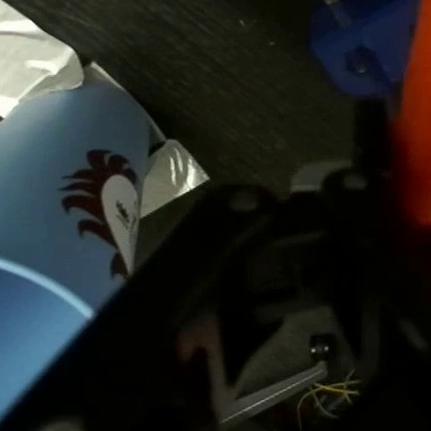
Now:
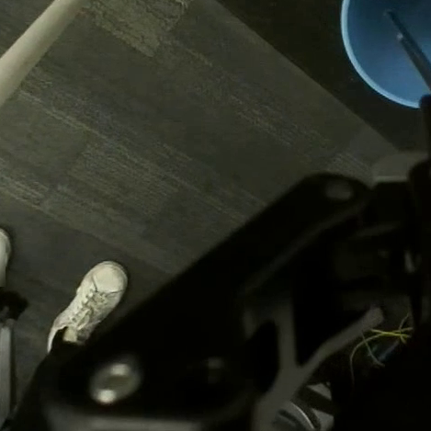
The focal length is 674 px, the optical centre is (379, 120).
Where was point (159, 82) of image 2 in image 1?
hidden
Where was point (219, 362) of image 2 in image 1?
on the gripper
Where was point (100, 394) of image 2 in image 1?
on the gripper
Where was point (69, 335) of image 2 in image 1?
out of view
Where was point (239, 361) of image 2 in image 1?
on the gripper
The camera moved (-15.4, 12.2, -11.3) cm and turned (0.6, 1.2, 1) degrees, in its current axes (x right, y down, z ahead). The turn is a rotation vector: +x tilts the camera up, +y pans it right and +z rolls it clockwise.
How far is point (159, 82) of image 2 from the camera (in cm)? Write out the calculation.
Match in image 1: hidden, so can't triangulate
Estimated depth ~ 141.4 cm
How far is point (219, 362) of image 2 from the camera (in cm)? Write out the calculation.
Match in image 1: it moves with the camera, so can't triangulate
Estimated depth ~ 8.2 cm
